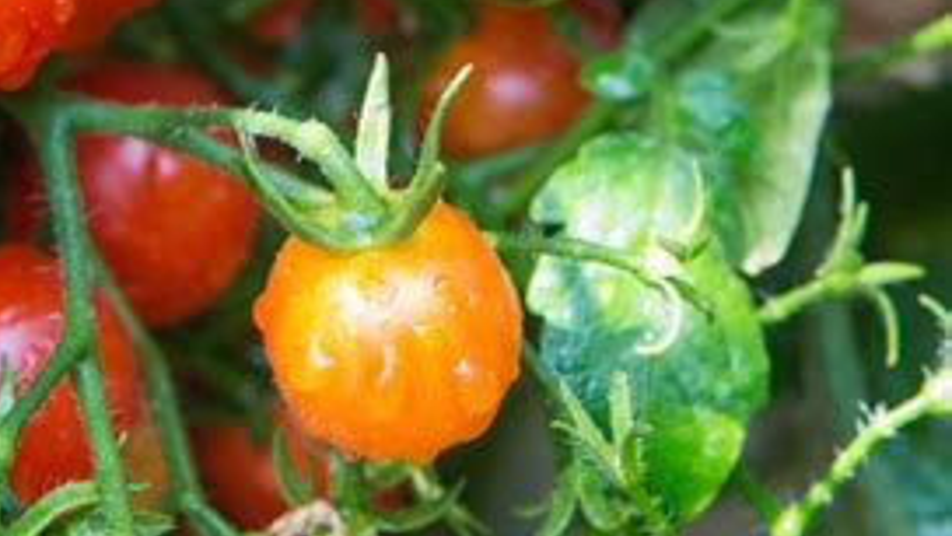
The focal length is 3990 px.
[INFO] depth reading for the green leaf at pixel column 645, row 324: 38 centimeters
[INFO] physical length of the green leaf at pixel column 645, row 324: 4 centimeters
